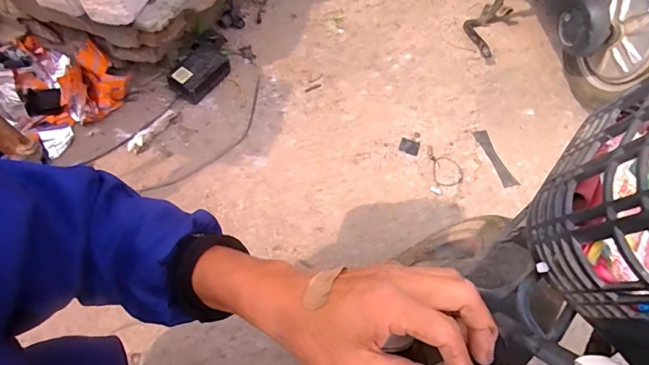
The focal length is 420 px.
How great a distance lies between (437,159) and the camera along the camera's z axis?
3.371 ft

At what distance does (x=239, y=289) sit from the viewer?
0.310 meters

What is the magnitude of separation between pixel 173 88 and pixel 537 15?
1118 mm

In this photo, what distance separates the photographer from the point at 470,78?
115.2 cm

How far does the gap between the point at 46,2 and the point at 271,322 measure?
0.869 meters

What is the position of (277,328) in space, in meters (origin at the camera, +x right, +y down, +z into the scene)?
(-0.033, 0.104, 0.297)

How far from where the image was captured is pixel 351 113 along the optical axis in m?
1.083

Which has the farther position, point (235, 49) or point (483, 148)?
point (235, 49)

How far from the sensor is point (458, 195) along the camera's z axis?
97.7 centimetres

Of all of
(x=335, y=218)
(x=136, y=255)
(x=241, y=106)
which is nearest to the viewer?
(x=136, y=255)

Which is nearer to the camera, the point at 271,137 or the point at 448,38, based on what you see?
the point at 271,137

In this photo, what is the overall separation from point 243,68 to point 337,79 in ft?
0.839

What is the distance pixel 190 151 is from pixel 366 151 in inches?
16.78

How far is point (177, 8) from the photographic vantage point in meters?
0.891

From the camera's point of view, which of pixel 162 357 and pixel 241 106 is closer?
pixel 162 357

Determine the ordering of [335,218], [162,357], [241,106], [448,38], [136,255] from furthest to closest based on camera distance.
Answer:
[448,38] → [241,106] → [335,218] → [162,357] → [136,255]

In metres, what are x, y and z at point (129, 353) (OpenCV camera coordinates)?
(-0.364, 0.318, 0.777)

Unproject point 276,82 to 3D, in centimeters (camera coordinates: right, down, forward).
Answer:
(-12.9, -27.1, 112.4)

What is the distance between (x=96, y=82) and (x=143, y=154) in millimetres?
202

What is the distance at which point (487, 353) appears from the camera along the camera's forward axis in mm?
286

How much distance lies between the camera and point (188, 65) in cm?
103.5

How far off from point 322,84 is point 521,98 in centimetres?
54.0

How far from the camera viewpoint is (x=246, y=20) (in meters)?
1.208
